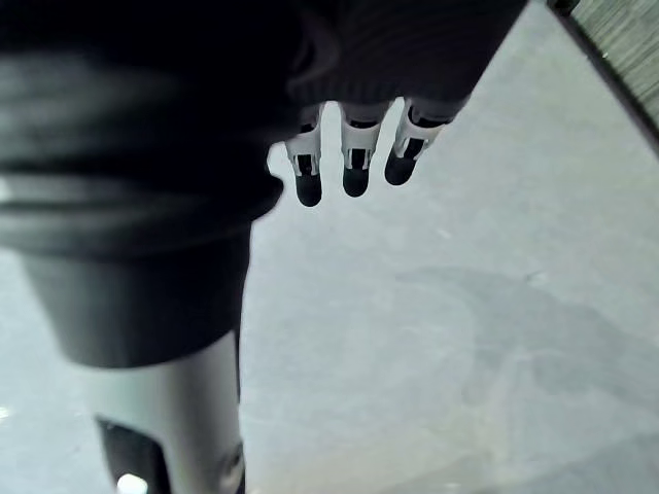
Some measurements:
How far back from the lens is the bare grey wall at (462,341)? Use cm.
30.1 cm.
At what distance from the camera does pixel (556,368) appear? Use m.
0.313 m.
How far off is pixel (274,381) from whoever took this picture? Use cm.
24.8 cm.
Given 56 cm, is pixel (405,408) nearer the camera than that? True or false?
True.
